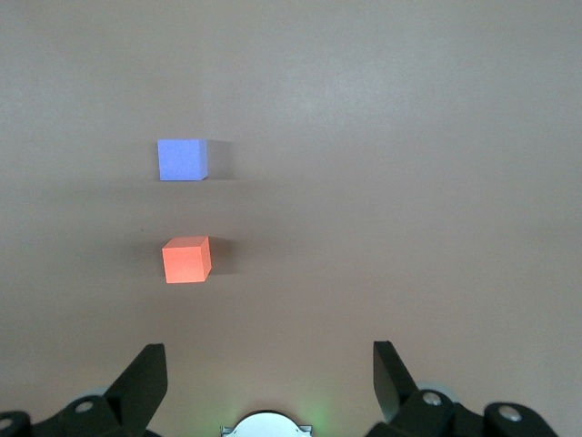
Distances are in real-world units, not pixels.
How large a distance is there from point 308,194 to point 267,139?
0.113 metres

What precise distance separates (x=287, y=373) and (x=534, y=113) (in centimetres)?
63.6

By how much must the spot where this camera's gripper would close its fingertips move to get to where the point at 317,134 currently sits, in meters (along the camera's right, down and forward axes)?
(0.051, -0.198, 0.407)

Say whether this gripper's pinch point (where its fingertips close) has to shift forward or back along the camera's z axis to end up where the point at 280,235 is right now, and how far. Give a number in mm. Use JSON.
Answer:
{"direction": "forward", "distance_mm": 450}

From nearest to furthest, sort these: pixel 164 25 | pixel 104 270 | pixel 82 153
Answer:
pixel 164 25 → pixel 82 153 → pixel 104 270

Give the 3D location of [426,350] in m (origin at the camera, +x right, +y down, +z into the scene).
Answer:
(0.259, 0.255, 0.682)

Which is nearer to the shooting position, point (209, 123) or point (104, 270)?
point (209, 123)

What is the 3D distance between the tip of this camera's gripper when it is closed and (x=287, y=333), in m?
0.524

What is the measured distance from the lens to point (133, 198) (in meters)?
0.589

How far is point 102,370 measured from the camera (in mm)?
674

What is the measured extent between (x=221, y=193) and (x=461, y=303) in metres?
0.485

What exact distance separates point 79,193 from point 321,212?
0.407 meters

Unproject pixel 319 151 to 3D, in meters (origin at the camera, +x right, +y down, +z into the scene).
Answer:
(0.043, -0.112, 0.578)

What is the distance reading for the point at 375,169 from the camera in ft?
1.930

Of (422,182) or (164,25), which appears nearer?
(164,25)

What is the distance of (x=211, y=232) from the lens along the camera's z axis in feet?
1.995

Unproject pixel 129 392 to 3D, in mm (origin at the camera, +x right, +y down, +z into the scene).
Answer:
(-54, 57, 116)

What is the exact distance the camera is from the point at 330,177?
59.0 cm

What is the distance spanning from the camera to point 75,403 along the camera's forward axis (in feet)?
0.336

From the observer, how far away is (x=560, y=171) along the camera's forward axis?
59.7 centimetres

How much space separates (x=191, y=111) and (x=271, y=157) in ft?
0.475

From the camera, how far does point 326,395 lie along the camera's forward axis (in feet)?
2.309

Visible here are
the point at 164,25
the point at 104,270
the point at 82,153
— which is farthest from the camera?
the point at 104,270

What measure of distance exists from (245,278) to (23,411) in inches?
20.82

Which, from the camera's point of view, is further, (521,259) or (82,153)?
(521,259)

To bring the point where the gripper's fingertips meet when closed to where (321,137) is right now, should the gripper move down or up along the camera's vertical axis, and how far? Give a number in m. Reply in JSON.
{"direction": "up", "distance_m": 0.194}

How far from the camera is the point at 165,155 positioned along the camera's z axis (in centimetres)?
51.1
